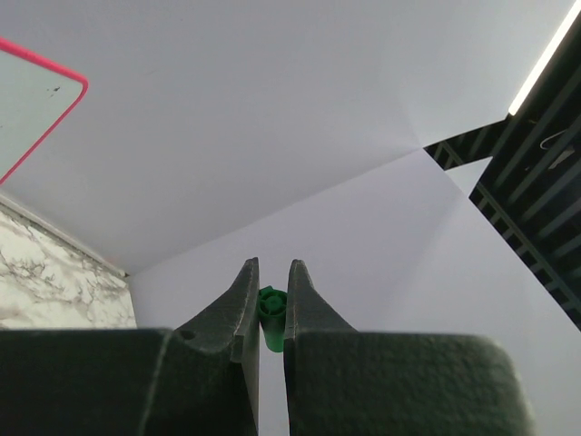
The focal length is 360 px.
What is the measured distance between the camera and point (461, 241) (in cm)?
90.0

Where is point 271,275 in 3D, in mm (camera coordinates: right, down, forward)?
(-58, 142, 951)

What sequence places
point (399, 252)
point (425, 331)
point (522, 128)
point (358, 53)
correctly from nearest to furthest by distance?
point (358, 53) → point (425, 331) → point (399, 252) → point (522, 128)

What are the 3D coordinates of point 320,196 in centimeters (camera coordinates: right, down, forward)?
(8.0, -7.5, 104.0)

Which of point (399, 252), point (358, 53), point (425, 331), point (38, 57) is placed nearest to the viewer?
point (38, 57)

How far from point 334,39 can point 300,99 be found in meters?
0.131

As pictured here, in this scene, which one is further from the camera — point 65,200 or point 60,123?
point 65,200

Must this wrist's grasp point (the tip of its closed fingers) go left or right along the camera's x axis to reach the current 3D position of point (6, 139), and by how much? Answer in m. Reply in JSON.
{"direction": "left", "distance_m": 0.231}

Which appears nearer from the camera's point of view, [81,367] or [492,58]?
[81,367]

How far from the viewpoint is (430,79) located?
820 millimetres

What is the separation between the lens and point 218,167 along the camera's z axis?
0.791 m

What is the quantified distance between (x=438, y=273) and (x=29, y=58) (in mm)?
863

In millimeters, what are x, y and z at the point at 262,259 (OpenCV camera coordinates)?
(-84, 101, 978)

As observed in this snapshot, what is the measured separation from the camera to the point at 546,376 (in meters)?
0.727

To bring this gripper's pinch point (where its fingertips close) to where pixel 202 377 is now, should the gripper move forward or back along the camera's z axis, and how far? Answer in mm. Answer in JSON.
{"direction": "back", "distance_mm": 100}

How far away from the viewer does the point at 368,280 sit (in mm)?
898

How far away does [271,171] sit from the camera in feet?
2.866

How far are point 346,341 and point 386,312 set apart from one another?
87.2 cm

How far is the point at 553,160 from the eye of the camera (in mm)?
2045

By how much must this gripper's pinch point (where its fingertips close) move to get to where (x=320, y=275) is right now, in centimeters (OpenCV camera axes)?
(7.5, 11.9, 77.8)

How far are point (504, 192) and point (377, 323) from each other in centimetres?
215.6

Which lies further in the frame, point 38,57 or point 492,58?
point 492,58

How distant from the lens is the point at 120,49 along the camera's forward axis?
0.509 m

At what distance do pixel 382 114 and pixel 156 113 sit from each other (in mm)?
520

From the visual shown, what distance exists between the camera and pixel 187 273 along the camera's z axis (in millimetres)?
995

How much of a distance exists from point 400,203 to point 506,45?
1.450 feet

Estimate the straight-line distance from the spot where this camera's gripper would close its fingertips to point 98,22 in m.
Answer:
0.501
